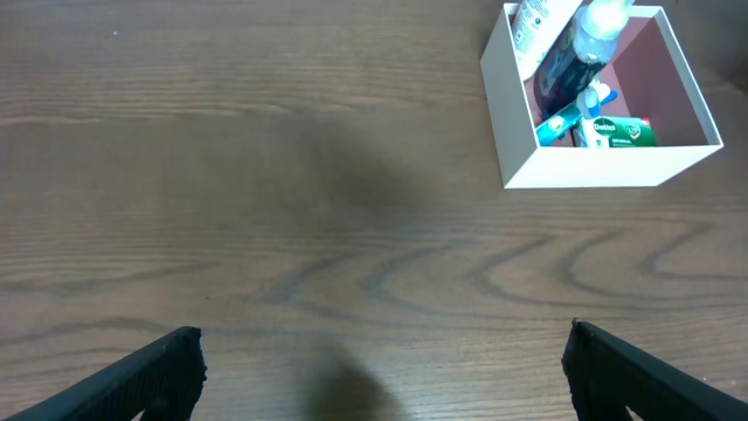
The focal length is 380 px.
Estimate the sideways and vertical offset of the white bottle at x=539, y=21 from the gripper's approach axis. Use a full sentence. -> Aligning the claw with the white bottle at x=539, y=21 in the end effector's frame takes 16.5 cm right and 7.7 cm up.
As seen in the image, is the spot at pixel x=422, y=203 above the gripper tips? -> Yes.
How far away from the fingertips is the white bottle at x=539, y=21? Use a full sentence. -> The distance from the fingertips to the white bottle at x=539, y=21 is 40.5 cm.
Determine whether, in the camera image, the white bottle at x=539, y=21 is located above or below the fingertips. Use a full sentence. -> In the camera image, the white bottle at x=539, y=21 is above the fingertips.
